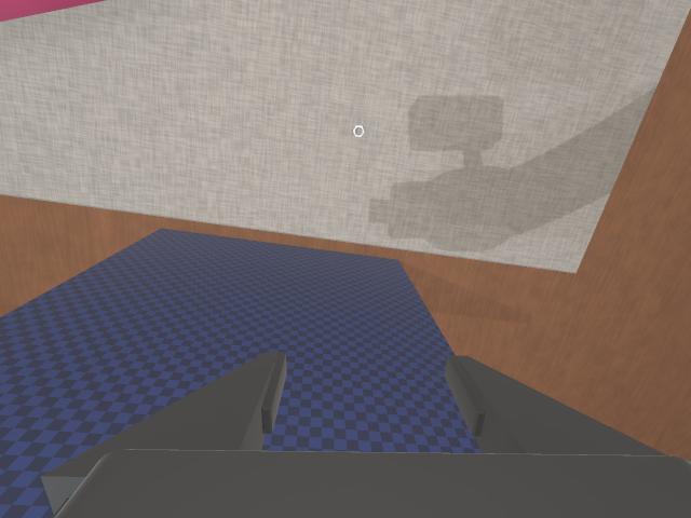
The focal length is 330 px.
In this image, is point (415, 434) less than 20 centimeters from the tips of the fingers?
no
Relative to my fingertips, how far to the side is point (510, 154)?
16.0 centimeters to the right
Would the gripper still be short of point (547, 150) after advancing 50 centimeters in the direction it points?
no
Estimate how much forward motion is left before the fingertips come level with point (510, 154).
25.0 centimeters
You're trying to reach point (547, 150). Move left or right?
right
